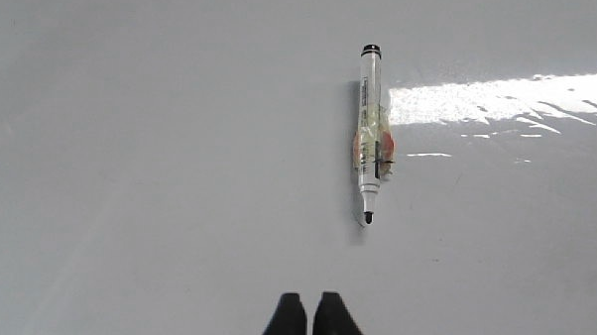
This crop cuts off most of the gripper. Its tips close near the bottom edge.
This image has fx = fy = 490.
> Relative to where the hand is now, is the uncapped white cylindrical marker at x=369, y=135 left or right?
Right.
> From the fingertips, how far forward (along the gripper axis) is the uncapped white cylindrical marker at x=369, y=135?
0.237 meters.
